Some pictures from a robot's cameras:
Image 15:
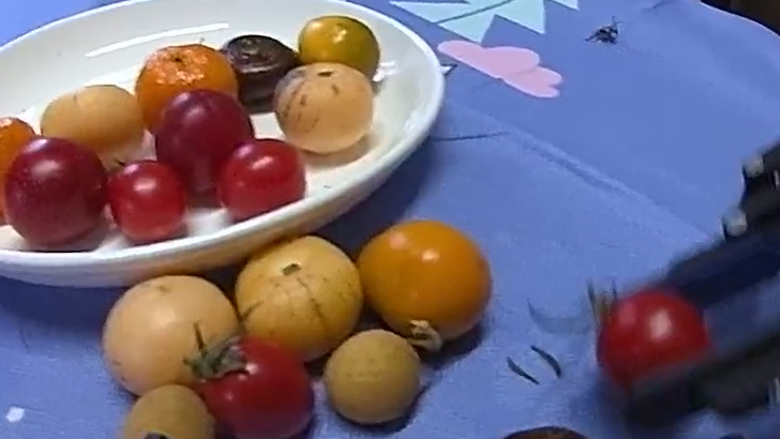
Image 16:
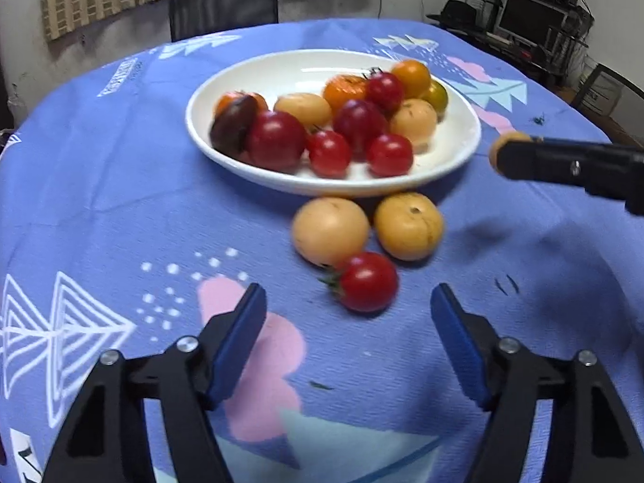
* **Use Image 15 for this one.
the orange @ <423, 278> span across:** 3.8 cm
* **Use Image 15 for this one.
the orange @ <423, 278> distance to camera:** 19.4 cm
